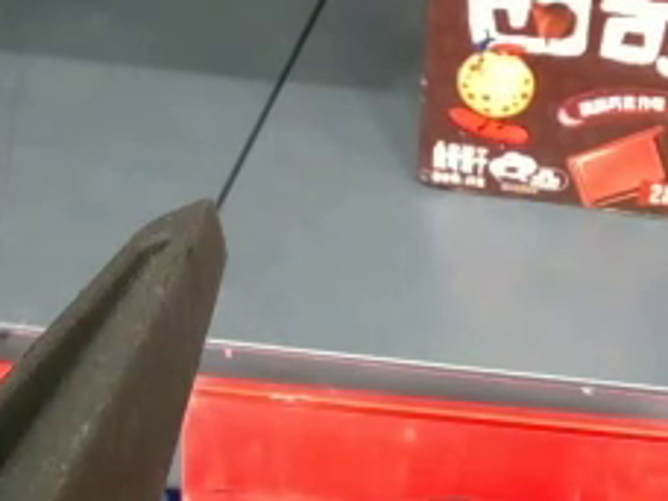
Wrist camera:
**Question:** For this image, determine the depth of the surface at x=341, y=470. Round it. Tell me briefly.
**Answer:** 23 centimeters.

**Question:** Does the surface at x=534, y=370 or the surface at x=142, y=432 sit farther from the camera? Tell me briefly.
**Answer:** The surface at x=534, y=370, I'd say.

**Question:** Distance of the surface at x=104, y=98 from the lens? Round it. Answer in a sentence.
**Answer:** I'd say 33 centimeters.

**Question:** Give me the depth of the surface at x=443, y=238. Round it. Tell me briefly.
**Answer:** Roughly 27 centimeters from the viewpoint.

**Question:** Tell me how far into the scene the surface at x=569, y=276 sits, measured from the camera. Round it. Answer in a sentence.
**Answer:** That's 25 centimeters.

